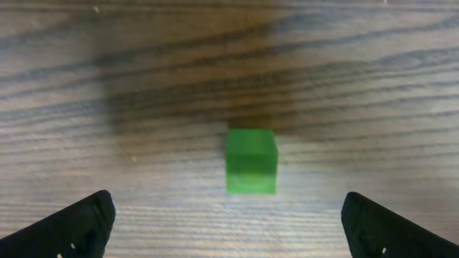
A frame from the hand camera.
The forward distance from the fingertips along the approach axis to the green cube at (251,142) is 3.0 cm.
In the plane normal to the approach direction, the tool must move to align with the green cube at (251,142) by 1.1 cm to the right and 1.2 cm up.
